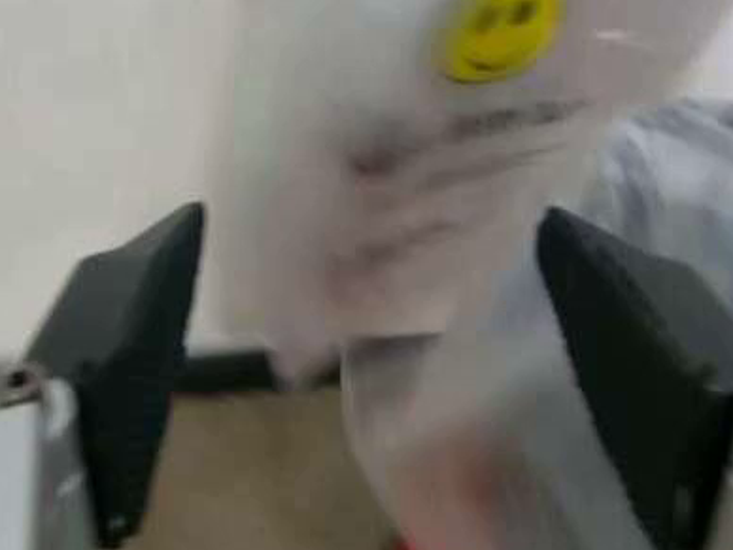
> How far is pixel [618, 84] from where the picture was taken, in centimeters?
46.0 cm.
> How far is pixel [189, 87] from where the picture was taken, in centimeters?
39.9 cm.
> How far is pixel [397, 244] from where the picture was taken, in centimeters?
41.8 cm.
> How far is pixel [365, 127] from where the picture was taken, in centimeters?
35.1 cm.
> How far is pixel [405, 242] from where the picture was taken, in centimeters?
42.1 cm.
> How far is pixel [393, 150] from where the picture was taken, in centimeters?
37.0 cm.
